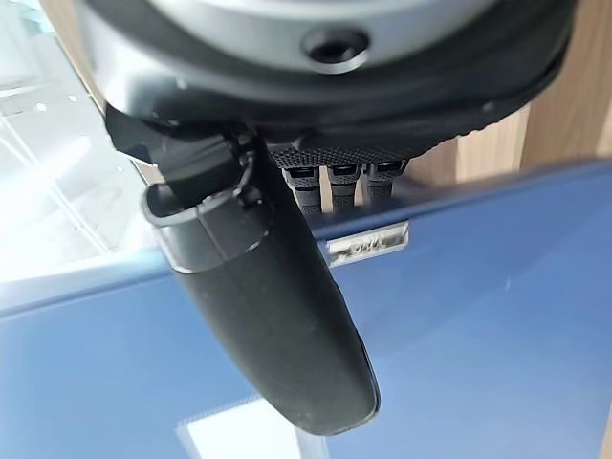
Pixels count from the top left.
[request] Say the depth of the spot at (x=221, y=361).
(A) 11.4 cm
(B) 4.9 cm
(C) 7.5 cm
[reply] (A)
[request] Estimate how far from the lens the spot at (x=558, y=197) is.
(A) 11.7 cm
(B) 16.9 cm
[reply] (A)
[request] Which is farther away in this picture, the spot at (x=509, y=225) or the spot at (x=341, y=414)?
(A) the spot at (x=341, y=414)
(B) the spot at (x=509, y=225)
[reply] (B)
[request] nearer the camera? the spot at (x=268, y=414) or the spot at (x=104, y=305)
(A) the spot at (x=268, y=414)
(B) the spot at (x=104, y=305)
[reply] (B)
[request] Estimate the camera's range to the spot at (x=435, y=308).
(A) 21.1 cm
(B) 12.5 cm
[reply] (B)
